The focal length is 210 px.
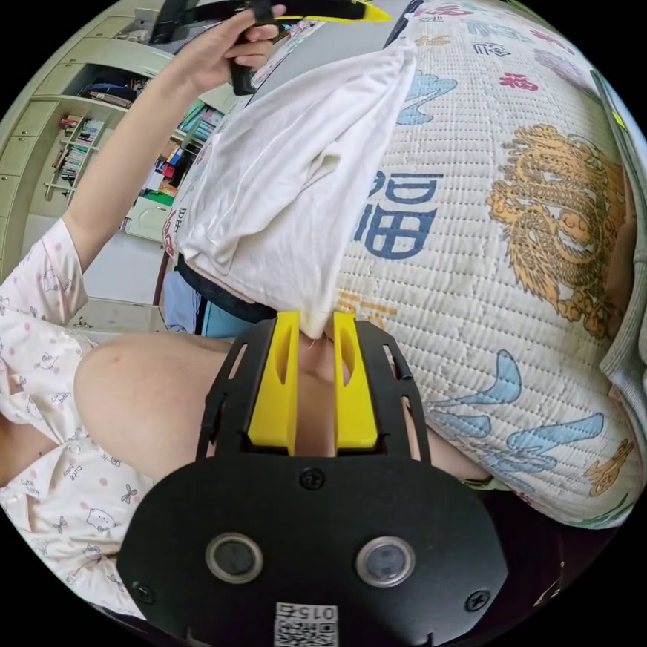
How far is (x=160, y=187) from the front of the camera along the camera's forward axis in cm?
247.7

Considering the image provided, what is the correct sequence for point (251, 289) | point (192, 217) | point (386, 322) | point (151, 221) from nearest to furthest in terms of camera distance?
point (386, 322) → point (251, 289) → point (192, 217) → point (151, 221)

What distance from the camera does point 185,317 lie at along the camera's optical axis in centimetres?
120.2

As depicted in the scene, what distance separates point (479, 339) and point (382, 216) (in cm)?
17.3

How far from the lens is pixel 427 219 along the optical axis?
0.199 meters

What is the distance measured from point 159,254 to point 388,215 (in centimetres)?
462.6

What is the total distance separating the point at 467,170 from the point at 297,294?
0.269 metres

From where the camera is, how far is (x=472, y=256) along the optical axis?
168mm

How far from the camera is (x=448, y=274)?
0.599 feet

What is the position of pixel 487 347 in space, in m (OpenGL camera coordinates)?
(0.151, -0.022, -0.159)

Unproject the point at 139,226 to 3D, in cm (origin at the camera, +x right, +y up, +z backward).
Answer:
(-287.3, 153.0, -229.8)

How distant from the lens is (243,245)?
342 mm

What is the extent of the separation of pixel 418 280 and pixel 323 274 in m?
0.114

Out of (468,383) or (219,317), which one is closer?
(468,383)

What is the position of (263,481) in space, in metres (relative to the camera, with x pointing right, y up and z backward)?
(-0.015, -0.041, -0.044)

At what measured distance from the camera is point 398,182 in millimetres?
221

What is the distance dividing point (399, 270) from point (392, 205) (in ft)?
0.284

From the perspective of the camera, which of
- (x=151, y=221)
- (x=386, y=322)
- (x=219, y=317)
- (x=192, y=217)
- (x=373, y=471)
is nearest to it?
(x=373, y=471)

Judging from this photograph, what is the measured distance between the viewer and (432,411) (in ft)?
0.684

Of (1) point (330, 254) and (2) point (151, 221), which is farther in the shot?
(2) point (151, 221)

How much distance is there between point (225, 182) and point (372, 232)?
0.449 m

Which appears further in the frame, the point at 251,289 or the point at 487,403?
the point at 251,289

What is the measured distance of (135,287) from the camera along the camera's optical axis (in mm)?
3037
